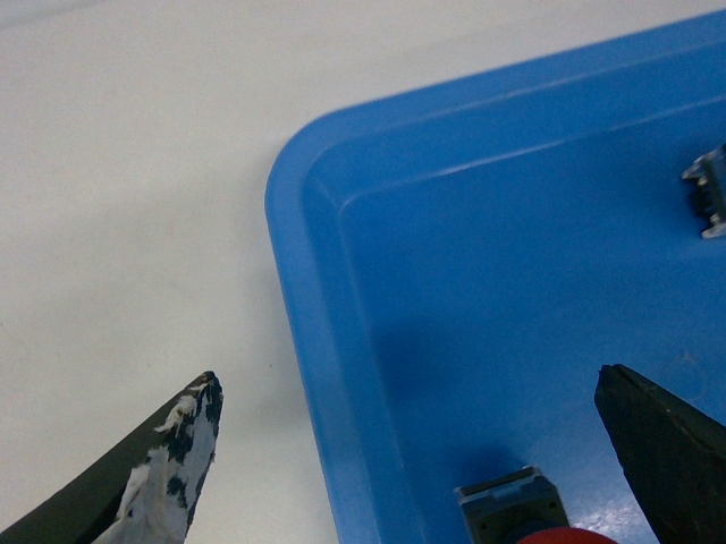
Compute the depth of the surface at x=454, y=107 in camera coordinates.
Answer:
6.9 inches
From the camera, how far is the surface at x=706, y=236?
Answer:
7.0 inches
What depth does the camera see the surface at x=364, y=108 at?
Answer:
6.6 inches
From the camera's point of view, is the surface at x=273, y=186 or the surface at x=74, y=179 farther away?
Answer:
the surface at x=74, y=179
depth of the surface at x=554, y=419
Answer:
6.5 inches
Say how far the surface at x=454, y=107 is from the surface at x=273, y=186.
Answer:
3.0 inches
What's the distance from my viewpoint to the surface at x=618, y=253?
Answer:
7.1 inches
